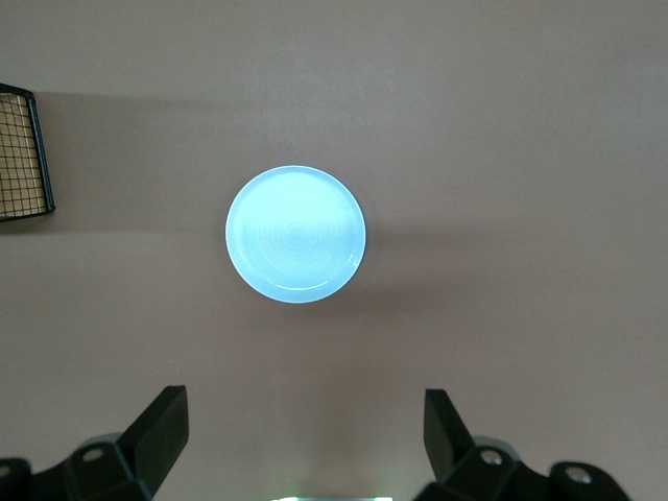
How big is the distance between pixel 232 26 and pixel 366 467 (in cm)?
65.6

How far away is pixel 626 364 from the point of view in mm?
586

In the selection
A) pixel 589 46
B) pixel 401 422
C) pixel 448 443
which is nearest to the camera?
pixel 448 443

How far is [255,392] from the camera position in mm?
607

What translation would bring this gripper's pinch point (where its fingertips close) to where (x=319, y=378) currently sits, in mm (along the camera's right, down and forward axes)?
(-14, 128, 436)

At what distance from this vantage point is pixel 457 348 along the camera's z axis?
0.585 metres

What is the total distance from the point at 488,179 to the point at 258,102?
0.317 metres

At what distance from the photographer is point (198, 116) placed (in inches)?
20.57

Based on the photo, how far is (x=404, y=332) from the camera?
0.582 metres

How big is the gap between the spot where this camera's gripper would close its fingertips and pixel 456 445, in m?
0.067

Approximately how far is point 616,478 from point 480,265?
418 millimetres

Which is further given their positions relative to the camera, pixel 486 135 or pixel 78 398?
pixel 78 398

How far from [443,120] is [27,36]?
21.09 inches

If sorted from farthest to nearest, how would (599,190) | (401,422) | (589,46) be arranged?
(401,422), (599,190), (589,46)

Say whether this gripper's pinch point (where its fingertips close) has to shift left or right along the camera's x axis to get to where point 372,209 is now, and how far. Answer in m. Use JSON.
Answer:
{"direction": "right", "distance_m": 0.058}

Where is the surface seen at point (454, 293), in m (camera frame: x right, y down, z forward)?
(0.166, 0.059, 0.568)

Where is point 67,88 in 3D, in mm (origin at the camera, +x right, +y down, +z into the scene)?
(-349, -212, 518)

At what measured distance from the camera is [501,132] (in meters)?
0.519

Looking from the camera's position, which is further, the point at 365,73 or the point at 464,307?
the point at 464,307

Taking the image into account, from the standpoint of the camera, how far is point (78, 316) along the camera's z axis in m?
0.586

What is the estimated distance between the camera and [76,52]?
508 millimetres

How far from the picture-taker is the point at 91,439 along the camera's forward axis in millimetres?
629

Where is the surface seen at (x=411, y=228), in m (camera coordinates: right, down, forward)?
(0.102, -0.033, 0.549)

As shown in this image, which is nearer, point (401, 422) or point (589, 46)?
point (589, 46)

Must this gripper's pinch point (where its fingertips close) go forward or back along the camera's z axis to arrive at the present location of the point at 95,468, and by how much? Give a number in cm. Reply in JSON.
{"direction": "back", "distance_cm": 6.3}

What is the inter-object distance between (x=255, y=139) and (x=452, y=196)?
0.272 m

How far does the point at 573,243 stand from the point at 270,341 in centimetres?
44.6
